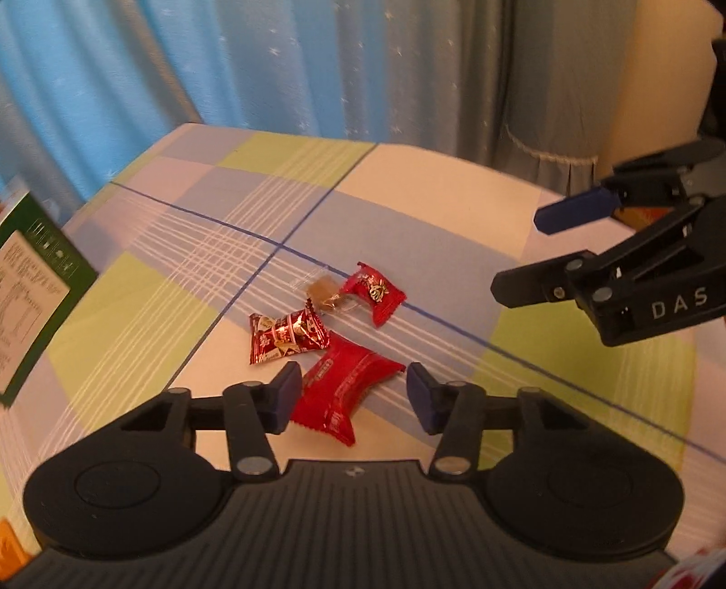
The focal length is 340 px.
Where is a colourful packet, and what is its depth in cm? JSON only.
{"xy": [298, 332], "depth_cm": 20.6}
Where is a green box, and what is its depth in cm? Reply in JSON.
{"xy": [64, 279], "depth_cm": 24.9}
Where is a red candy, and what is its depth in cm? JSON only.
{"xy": [334, 387], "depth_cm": 16.4}
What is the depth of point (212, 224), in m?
0.299
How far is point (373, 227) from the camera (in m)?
0.266
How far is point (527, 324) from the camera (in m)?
0.199
